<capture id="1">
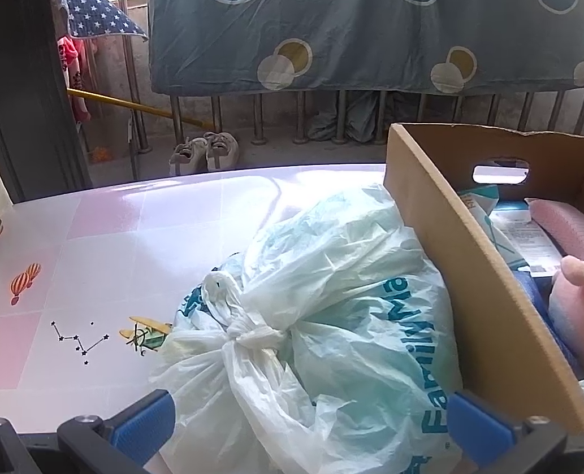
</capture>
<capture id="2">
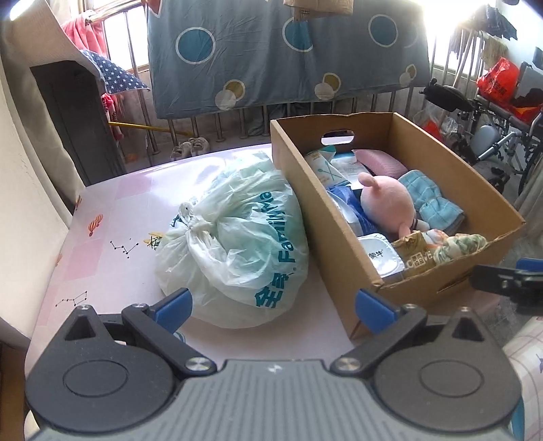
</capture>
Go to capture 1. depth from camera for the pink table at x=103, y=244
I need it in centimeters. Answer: Approx. 45.5 cm.
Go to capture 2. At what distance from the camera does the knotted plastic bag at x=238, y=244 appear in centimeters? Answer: Approx. 29.5 cm.
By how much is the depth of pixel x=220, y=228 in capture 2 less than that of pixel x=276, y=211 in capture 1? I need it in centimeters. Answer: 18.0 cm.
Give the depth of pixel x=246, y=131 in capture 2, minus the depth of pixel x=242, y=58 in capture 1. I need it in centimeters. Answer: 23.7 cm.
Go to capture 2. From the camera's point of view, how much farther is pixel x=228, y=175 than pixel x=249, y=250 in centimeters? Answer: Approx. 5.8 cm.
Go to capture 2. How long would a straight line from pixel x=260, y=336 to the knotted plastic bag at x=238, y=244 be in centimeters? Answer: Approx. 11.4 cm.
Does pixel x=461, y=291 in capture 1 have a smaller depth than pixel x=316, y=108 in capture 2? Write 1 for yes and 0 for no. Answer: 1
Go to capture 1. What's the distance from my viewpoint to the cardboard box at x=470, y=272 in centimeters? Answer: Approx. 25.5 cm.
